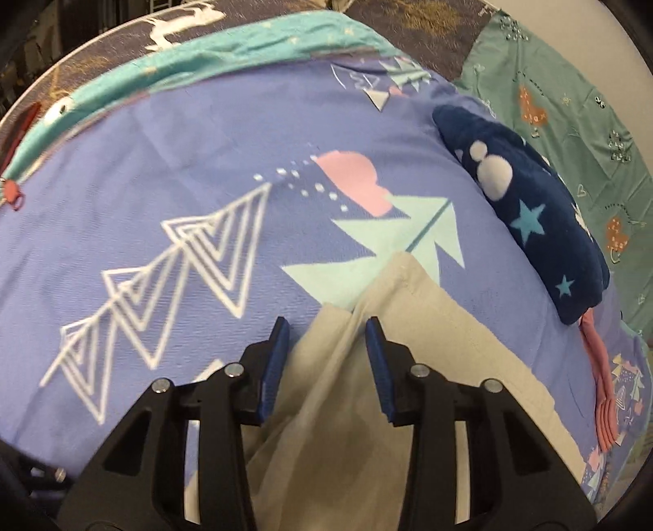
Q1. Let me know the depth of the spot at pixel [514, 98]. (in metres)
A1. I'd say 0.523 m.

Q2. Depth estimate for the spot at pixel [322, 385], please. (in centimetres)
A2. Around 10.6 cm.

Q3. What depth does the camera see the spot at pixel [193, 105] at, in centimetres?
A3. It's roughly 22.1 cm from the lens.

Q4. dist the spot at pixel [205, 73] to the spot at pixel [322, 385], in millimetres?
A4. Somewhere around 384 mm.

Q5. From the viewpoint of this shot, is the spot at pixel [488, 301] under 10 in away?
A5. yes

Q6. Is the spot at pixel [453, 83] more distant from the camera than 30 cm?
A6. yes

